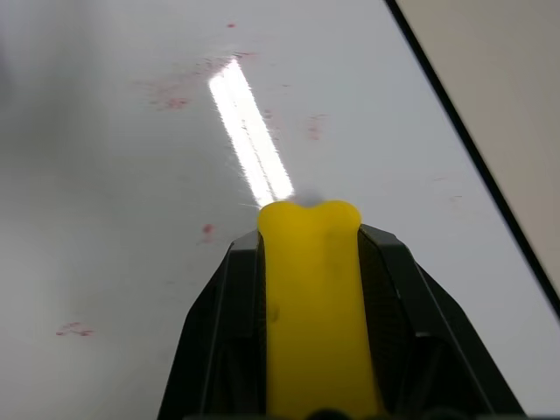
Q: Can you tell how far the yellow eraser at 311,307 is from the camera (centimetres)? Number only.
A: 8.1
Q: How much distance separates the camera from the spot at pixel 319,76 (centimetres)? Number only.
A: 13.4
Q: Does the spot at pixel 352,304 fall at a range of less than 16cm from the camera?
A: yes
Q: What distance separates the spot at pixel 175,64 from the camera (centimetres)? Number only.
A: 13.1
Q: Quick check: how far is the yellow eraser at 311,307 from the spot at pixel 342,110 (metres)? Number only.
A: 0.081
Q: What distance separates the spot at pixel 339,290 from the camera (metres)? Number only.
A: 0.084
